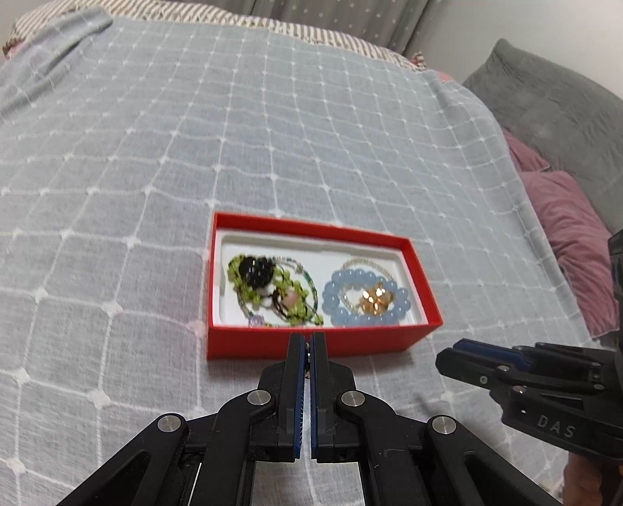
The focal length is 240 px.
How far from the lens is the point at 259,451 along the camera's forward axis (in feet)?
0.21

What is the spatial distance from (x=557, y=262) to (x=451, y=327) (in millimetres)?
496

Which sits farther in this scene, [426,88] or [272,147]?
[426,88]

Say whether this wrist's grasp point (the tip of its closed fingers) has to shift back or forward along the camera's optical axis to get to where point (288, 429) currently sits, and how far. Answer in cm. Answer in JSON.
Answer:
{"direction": "back", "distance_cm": 6.1}

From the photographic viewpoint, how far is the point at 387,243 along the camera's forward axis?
0.26m

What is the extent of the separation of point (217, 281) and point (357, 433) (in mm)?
143

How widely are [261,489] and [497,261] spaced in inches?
18.55

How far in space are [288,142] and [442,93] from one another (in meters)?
0.59

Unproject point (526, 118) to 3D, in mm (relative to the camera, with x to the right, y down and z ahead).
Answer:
(955, -638, 888)

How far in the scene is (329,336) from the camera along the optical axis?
0.18 m

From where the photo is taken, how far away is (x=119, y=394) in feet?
0.48

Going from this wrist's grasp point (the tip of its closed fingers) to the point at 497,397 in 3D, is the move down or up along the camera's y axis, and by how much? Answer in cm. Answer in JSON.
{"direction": "down", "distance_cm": 3.8}

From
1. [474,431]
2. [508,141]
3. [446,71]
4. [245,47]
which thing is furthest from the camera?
[446,71]

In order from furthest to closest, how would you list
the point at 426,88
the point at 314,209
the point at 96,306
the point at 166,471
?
1. the point at 426,88
2. the point at 314,209
3. the point at 96,306
4. the point at 166,471

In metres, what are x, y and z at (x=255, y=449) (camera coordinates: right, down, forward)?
(-0.015, 0.051, 0.064)

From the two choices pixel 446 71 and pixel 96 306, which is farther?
pixel 446 71

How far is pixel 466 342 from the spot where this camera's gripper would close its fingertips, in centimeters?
12.2

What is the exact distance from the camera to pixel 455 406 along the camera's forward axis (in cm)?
22.3

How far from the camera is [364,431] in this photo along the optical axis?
0.218 ft

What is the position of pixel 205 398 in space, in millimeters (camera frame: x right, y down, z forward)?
(-73, 93, 169)

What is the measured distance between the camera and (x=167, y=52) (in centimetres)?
51.6

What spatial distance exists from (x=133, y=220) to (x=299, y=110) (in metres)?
0.44

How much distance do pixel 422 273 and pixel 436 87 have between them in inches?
30.14

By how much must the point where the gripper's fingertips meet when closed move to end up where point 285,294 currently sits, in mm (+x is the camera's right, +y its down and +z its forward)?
(-18, -12, 65)

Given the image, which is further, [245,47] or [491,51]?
[491,51]

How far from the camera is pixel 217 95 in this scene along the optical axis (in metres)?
0.49

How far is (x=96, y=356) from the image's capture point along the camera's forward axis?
153 mm
